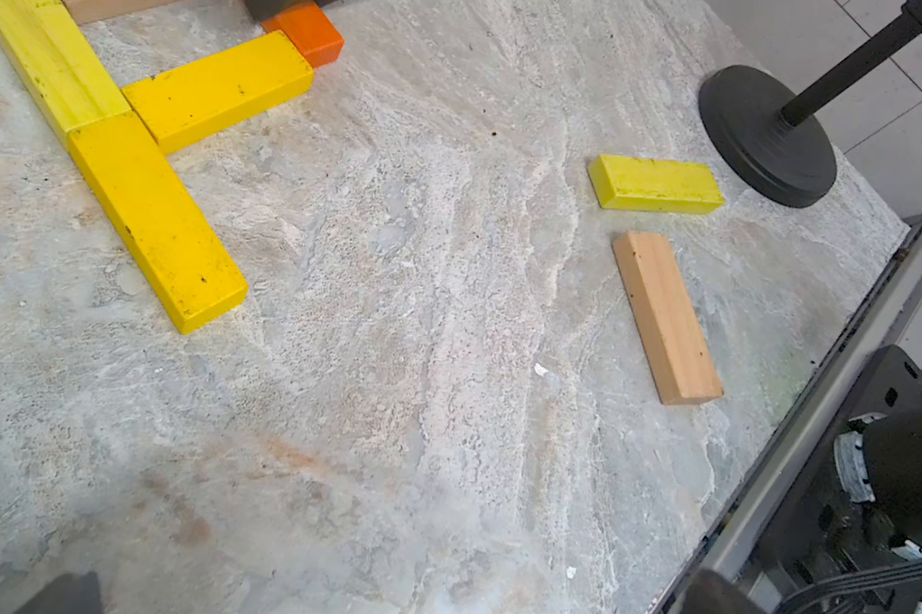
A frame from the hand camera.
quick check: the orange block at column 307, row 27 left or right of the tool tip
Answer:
left
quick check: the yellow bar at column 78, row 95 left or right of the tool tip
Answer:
left
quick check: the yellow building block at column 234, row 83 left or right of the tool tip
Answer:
left
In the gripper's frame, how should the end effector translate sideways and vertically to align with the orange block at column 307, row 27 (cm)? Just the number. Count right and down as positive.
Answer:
-4.2, -4.0
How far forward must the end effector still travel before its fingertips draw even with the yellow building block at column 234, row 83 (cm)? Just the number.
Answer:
22.5
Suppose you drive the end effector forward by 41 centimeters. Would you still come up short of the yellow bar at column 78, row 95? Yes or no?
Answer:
No.
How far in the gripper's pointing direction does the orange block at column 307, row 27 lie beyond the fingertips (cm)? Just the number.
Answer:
27.1
